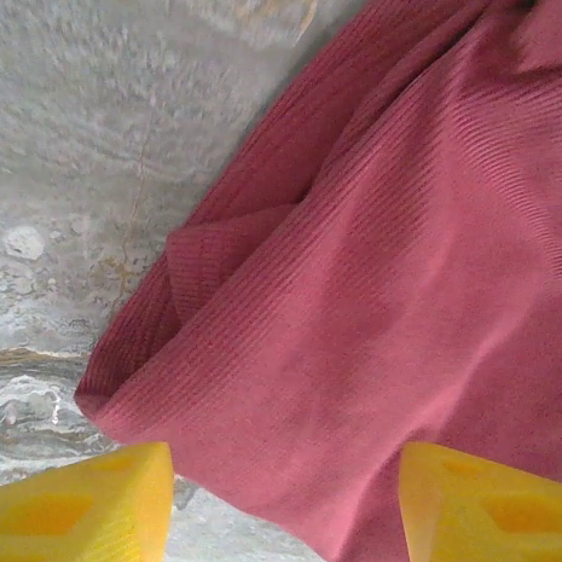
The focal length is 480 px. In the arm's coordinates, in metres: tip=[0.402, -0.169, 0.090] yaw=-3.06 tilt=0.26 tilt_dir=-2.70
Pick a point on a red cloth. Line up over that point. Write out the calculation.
Red cloth: pixel (510, 220)
Where the gripper would land: (254, 379)
Error right in the picture ~ 0.083 m
Error up in the picture ~ 0.034 m
Picture right, in the arm's axes = (cos(yaw), sin(yaw)) = (cos(-3.06), sin(-3.06)) = (-0.997, -0.082)
Picture up, in the arm's axes = (-sin(yaw), cos(yaw)) = (0.082, -0.997)
Move = error right * picture right + error up * picture up = 0.083 * (-0.997, -0.082) + 0.034 * (0.082, -0.997) = (-0.080, -0.041) m
Target = tip + move = (0.402, -0.169) + (-0.080, -0.041) = (0.322, -0.210) m
Distance to move = sqrt((-0.080)**2 + (-0.041)**2) = 0.090 m
Lined up before the move (within 0.02 m)? 0.090 >= 0.02, so no
